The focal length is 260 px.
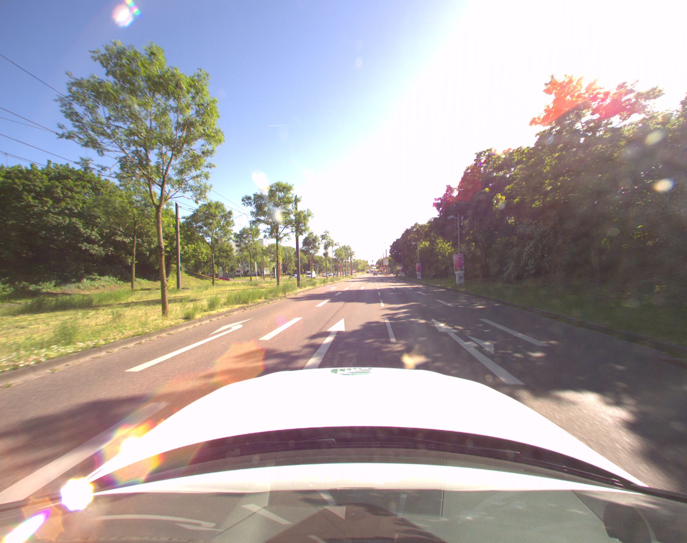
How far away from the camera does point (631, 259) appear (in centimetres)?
1185

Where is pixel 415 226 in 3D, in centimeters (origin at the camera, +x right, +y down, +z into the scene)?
(1415, -895, 5409)

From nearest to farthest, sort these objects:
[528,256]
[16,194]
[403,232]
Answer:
[528,256]
[16,194]
[403,232]

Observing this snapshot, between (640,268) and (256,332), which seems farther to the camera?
(640,268)

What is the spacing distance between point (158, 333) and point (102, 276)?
34615 mm

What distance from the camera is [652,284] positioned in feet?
30.9

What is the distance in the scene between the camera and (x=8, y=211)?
67.8 ft

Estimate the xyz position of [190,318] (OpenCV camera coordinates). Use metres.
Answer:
(-4.86, 1.45, 7.89)

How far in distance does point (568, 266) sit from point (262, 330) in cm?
1674

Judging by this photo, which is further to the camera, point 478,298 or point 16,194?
point 16,194

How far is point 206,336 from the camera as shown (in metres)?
6.34

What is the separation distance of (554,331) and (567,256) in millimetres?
9620

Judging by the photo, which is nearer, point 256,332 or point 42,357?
point 42,357

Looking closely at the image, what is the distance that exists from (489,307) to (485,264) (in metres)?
16.3

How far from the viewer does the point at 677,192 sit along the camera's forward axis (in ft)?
28.5

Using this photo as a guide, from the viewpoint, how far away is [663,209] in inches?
359

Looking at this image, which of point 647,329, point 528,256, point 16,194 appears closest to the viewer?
point 647,329

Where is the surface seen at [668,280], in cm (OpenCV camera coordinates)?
(1154, 37, 928)

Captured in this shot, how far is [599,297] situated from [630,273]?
335cm

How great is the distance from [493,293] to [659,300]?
24.2ft

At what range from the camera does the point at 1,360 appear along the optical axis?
3966 millimetres

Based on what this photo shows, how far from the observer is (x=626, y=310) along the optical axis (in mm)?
7584

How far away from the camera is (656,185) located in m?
11.3
